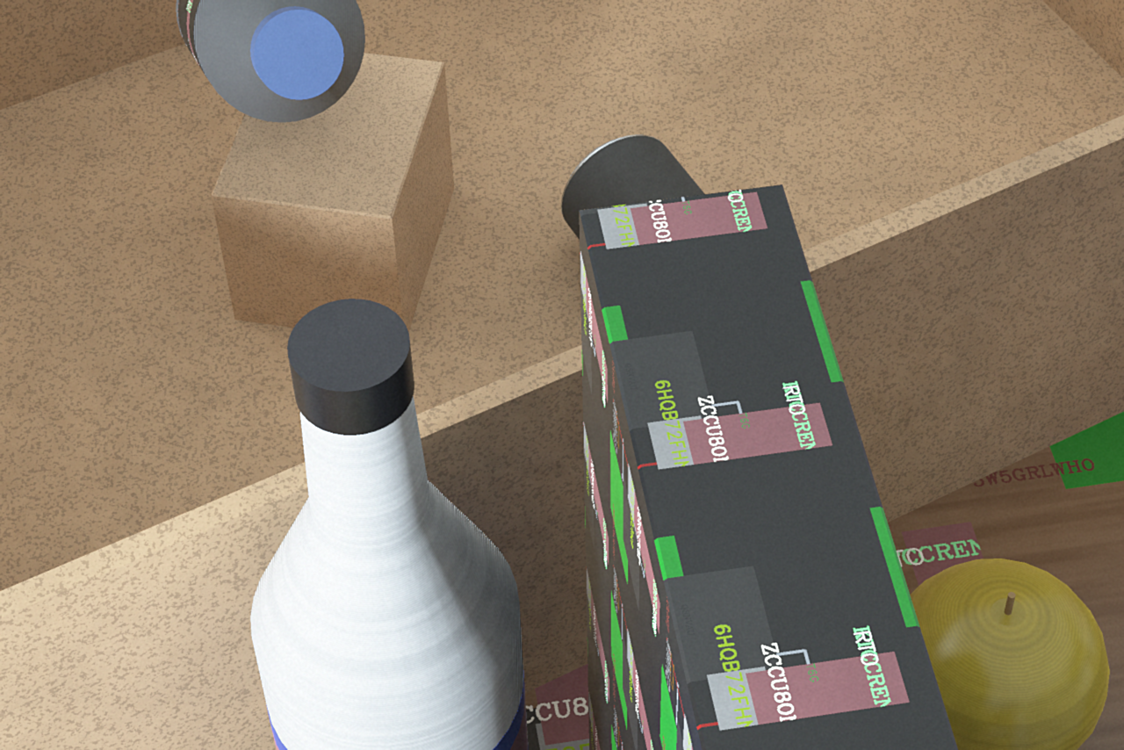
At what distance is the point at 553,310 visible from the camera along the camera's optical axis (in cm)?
96.7

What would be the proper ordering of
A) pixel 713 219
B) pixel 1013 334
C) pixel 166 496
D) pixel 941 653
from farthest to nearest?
pixel 166 496 > pixel 1013 334 > pixel 941 653 > pixel 713 219

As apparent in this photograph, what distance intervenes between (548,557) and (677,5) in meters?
0.384

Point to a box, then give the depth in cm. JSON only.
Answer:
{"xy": [339, 198], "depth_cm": 90.6}

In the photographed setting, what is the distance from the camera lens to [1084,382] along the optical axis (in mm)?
897

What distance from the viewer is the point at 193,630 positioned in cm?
72.1

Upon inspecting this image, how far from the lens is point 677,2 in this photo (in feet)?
3.580

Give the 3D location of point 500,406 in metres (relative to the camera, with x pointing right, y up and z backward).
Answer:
(-0.019, -0.010, -0.719)

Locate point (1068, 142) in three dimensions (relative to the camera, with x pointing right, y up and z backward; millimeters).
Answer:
(173, 80, -788)

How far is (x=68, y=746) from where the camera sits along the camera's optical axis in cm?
73.1

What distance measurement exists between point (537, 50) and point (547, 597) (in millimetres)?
347

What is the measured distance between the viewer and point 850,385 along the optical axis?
0.813 meters

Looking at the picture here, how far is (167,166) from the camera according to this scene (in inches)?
40.41

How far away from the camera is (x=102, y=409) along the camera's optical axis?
36.88 inches

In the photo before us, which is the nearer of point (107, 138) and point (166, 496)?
point (166, 496)

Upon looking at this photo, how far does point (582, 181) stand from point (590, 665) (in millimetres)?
266

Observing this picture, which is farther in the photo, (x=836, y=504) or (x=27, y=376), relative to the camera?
(x=27, y=376)

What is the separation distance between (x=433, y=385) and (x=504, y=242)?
0.277 ft
